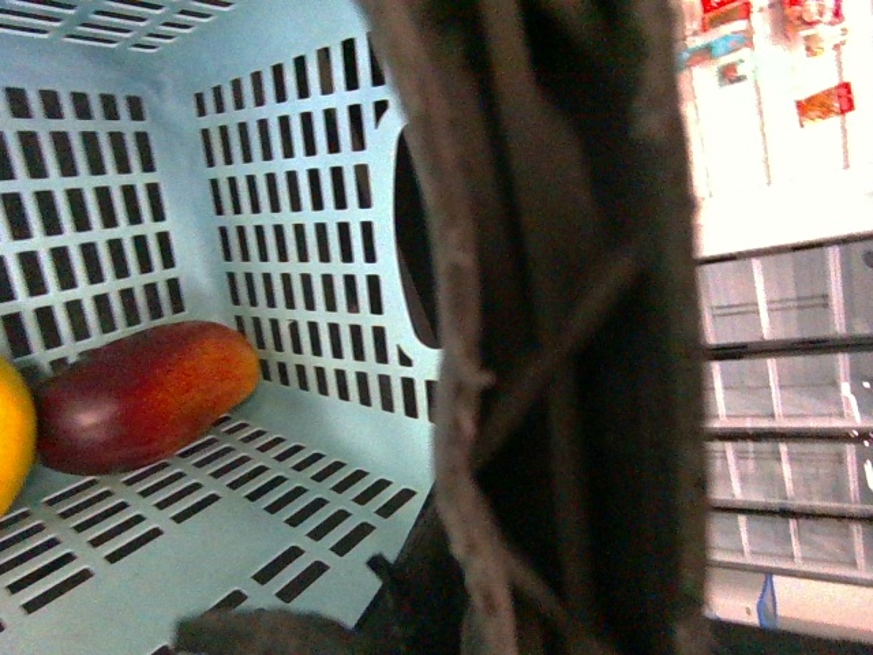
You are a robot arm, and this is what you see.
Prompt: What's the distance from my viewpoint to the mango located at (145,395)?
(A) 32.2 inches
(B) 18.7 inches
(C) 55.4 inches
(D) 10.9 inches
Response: (D) 10.9 inches

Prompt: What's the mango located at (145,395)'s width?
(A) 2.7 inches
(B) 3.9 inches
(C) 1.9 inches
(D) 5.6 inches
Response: (A) 2.7 inches

